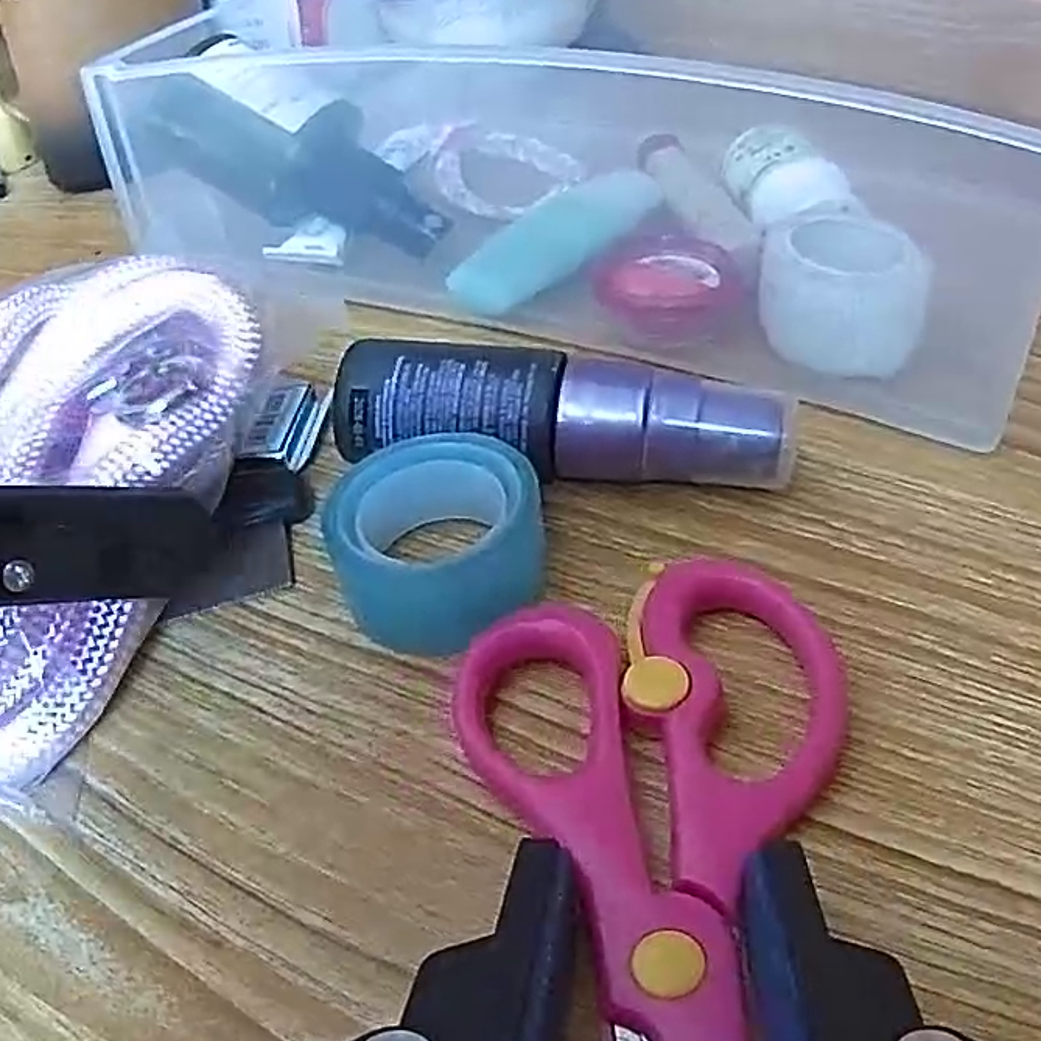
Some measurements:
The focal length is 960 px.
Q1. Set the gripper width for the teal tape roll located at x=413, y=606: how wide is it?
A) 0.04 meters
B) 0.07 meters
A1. A)

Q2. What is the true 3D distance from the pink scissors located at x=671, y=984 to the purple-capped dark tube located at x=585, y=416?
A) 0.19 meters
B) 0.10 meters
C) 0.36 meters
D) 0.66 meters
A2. B)

